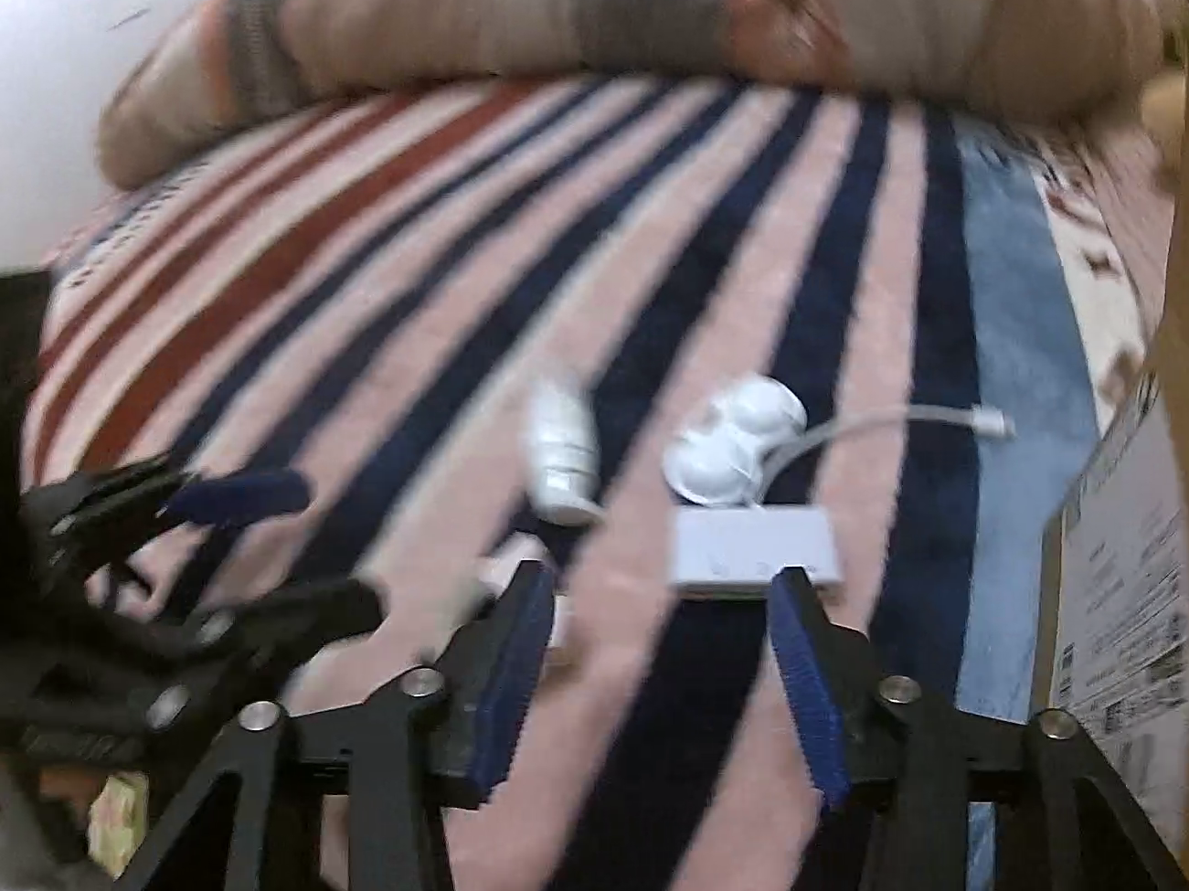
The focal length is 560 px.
[request] After rotating this photo by 180 degrees, is the flat white rectangular plastic adapter to the right or left of the small white plastic bottle at pixel [564, 453]?
[reply] Left.
[request] As the camera sees it, on which side, left or right, is the small white plastic bottle at pixel [564, 453] free to be touched without a sideways swipe also catching the flat white rectangular plastic adapter?
[reply] Left.
